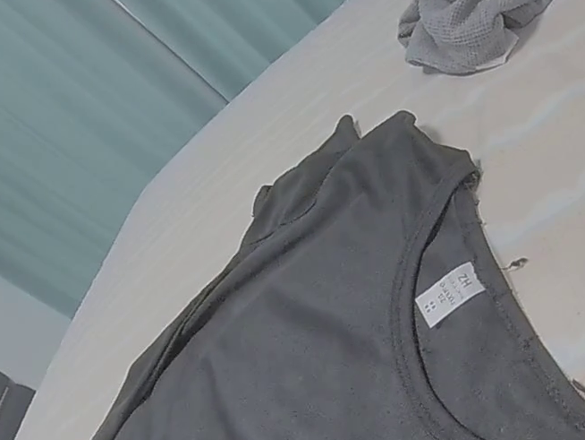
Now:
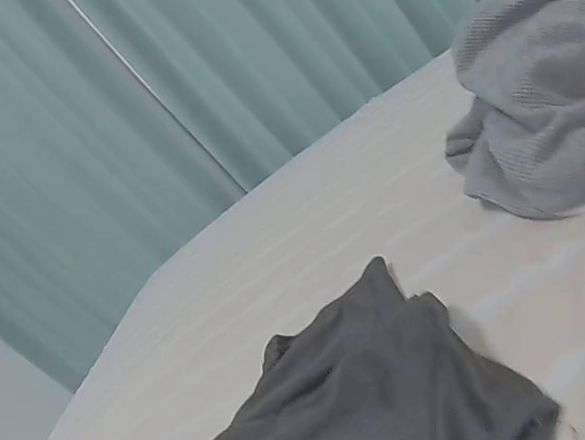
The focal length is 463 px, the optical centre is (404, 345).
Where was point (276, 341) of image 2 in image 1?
[263, 192]
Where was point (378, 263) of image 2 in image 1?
[346, 120]
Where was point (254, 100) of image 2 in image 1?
[232, 12]
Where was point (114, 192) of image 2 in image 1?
[100, 115]
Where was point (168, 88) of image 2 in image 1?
[146, 7]
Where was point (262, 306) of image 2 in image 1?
[249, 179]
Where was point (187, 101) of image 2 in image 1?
[166, 19]
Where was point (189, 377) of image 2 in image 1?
[186, 249]
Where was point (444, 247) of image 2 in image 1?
[392, 106]
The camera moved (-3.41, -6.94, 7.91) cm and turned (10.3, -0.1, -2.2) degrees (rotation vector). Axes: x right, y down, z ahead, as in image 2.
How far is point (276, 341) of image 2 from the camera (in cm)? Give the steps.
In image 1: (263, 192)
Lens distortion: too large to triangulate
Depth ≈ 37.8 cm
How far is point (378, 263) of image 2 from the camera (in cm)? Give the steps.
In image 1: (346, 120)
Lens distortion: too large to triangulate
Depth ≈ 37.0 cm
